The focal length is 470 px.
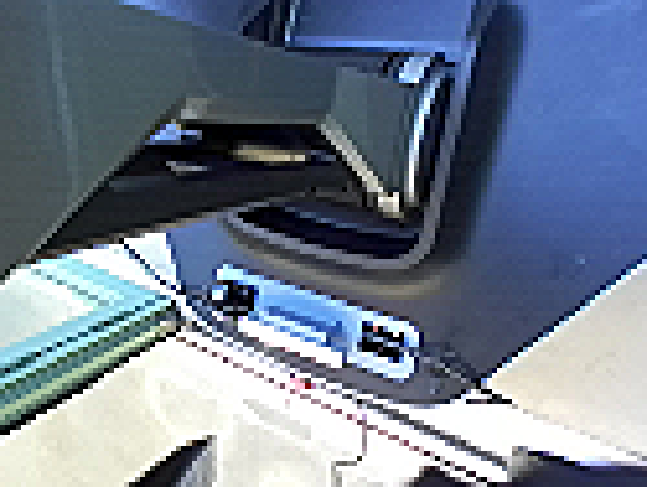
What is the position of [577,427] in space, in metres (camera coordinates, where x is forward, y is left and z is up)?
(0.645, -0.340, -0.247)

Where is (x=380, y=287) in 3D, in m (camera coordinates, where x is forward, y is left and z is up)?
(0.461, -0.055, -0.043)

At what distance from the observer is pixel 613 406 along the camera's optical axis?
0.621 m

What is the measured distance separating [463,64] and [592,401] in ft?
1.624

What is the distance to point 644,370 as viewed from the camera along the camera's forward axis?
1.960 feet

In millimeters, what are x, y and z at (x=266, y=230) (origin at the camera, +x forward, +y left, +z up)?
(478, 59, 13)

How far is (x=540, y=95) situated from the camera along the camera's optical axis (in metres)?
0.380

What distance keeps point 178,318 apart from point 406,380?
750 mm

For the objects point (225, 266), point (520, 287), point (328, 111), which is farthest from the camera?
point (225, 266)

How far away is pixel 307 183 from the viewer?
0.986 feet

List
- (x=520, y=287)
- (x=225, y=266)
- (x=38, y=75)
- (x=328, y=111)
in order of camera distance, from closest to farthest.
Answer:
(x=38, y=75)
(x=328, y=111)
(x=520, y=287)
(x=225, y=266)

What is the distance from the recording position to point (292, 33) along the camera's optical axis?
497mm

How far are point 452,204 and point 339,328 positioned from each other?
162 millimetres

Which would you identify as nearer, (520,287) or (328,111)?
(328,111)

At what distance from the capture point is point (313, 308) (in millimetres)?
480

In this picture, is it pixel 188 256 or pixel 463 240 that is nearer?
pixel 463 240

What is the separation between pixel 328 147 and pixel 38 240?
0.204 meters

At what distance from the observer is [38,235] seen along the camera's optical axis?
121 millimetres

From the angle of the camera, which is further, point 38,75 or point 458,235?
point 458,235

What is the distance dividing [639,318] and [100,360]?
91.4 cm

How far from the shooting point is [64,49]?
121 millimetres

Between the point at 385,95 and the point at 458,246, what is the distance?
0.164 meters

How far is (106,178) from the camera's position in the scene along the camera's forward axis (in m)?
0.146
